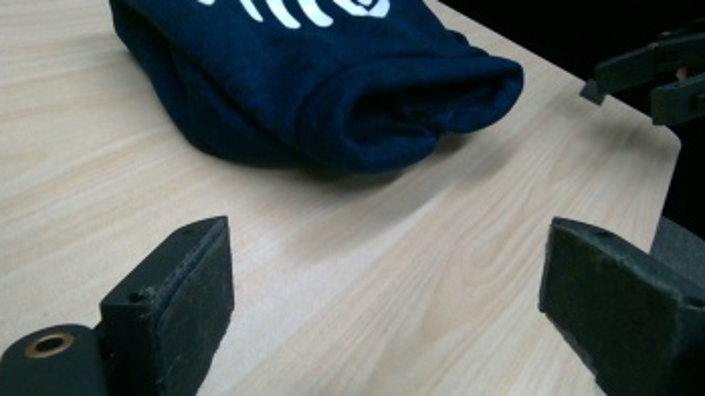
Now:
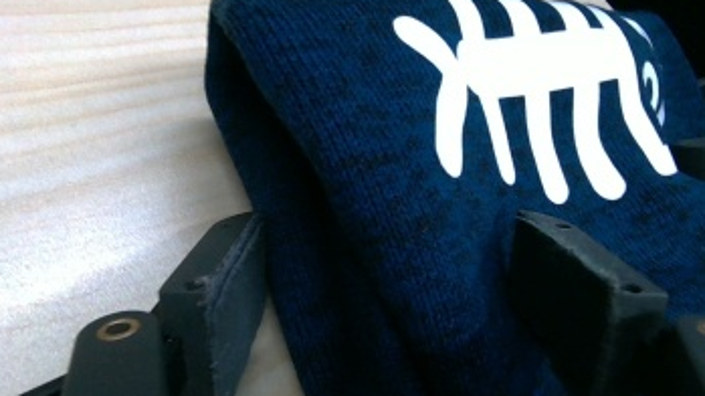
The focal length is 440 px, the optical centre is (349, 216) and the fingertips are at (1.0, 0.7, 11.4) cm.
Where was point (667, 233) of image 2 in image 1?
[356, 30]
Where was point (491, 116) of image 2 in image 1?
[244, 1]
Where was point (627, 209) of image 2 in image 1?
[336, 27]
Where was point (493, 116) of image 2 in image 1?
[245, 1]
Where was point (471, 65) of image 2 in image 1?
out of view
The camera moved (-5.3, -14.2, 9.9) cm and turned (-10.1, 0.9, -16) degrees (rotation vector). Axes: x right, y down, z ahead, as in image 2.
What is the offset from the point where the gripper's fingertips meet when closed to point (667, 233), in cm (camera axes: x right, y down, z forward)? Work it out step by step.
In image 1: (356, 30)
Lens distortion: small
With the camera's turn undone = (356, 30) rotated by (10.1, -0.9, 16) degrees = (417, -59)
Disparity in y = -59 - 233 = -292 px
Pixels from centre = -59 - 216 = -275 px
Depth = (focal length · move down - pixels from centre · move ahead) / disparity = (440 · (-14.2) - (-275) · 9.9) / (-292) = (-6248 - (-2722.5)) / (-292) = -3525.5 / (-292) = 12.1 cm
Right of the camera = (x - centre x) · depth / focal length = (667 - 349) · 12.1 / 440 = 8.7 cm
Down from the camera = (y - centre y) · depth / focal length = (233 - 216) · 12.1 / 440 = 0.5 cm
Offset = (right, down, depth) - fingertips = (8.7, 0.5, 12.1) - (1.0, 0.7, 11.4) = (7.7, -0.2, 0.7) cm
Between the fingers? no
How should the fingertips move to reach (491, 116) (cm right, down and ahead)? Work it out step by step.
In image 1: (244, 1)
Lens distortion: small
With the camera's turn undone = (244, 1) rotated by (10.1, -0.9, 16) degrees = (307, -131)
Disparity in y = -131 - 116 = -247 px
Pixels from centre = -131 - 216 = -347 px
Depth = (focal length · move down - pixels from centre · move ahead) / disparity = (440 · (-14.2) - (-347) · 9.9) / (-247) = (-6248 - (-3435.3)) / (-247) = -2812.7 / (-247) = 11.4 cm
Right of the camera = (x - centre x) · depth / focal length = (491 - 349) · 11.4 / 440 = 3.7 cm
Down from the camera = (y - centre y) · depth / focal length = (116 - 216) · 11.4 / 440 = -2.6 cm
Offset = (right, down, depth) - fingertips = (3.7, -2.6, 11.4) - (1.0, 0.7, 11.4) = (2.7, -3.3, 0.0) cm
Between the fingers? no
